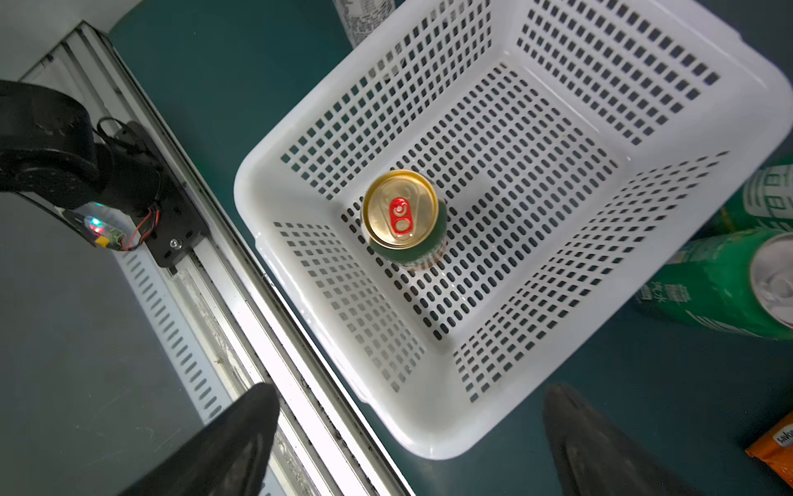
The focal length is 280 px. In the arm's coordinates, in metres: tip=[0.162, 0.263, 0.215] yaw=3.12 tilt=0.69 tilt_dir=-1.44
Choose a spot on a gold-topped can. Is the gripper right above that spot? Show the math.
Gold-topped can: at (403, 212)
Spot straight below the gripper: (429, 340)
Offset right in the picture: about -0.013 m
Offset up in the picture: about 0.092 m
Picture right, in the arm's axes = (cos(yaw), sin(yaw)) = (cos(3.12), sin(3.12)) = (-1.000, 0.022)
Picture up, in the arm's axes = (-sin(yaw), cos(yaw)) = (-0.022, -1.000)
Move = offset right * picture right + offset up * picture up = -0.013 * (-1.000, 0.022) + 0.092 * (-0.022, -1.000) = (0.011, -0.092) m
Goal = tip + move = (0.162, 0.263) + (0.011, -0.092) = (0.173, 0.171) m
Distance to move = sqrt(0.011^2 + (-0.092)^2) = 0.093 m
Lined up (within 0.02 m)? 0.093 >= 0.02, so no
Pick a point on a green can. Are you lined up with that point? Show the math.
Green can: at (722, 286)
Spot straight below the gripper: (429, 340)
Offset right in the picture: about 0.195 m
Offset up in the picture: about 0.043 m
Picture right, in the arm's axes = (cos(yaw), sin(yaw)) = (cos(3.12), sin(3.12)) = (-1.000, 0.022)
Picture up, in the arm's axes = (-sin(yaw), cos(yaw)) = (-0.022, -1.000)
Move = offset right * picture right + offset up * picture up = 0.195 * (-1.000, 0.022) + 0.043 * (-0.022, -1.000) = (-0.196, -0.039) m
Goal = tip + move = (0.162, 0.263) + (-0.196, -0.039) = (-0.034, 0.224) m
Distance to move = sqrt((-0.196)^2 + (-0.039)^2) = 0.200 m
Lined up (within 0.02 m)? 0.200 >= 0.02, so no
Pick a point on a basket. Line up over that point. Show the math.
Basket: at (585, 121)
Spot straight below the gripper: (429, 340)
Offset right in the picture: about 0.175 m
Offset up in the picture: about 0.221 m
Picture right, in the arm's axes = (cos(yaw), sin(yaw)) = (cos(3.12), sin(3.12)) = (-1.000, 0.022)
Picture up, in the arm's axes = (-sin(yaw), cos(yaw)) = (-0.022, -1.000)
Move = offset right * picture right + offset up * picture up = 0.175 * (-1.000, 0.022) + 0.221 * (-0.022, -1.000) = (-0.180, -0.217) m
Goal = tip + move = (0.162, 0.263) + (-0.180, -0.217) = (-0.018, 0.046) m
Distance to move = sqrt((-0.180)^2 + (-0.217)^2) = 0.282 m
Lined up before the move (within 0.02 m)? 0.282 >= 0.02, so no
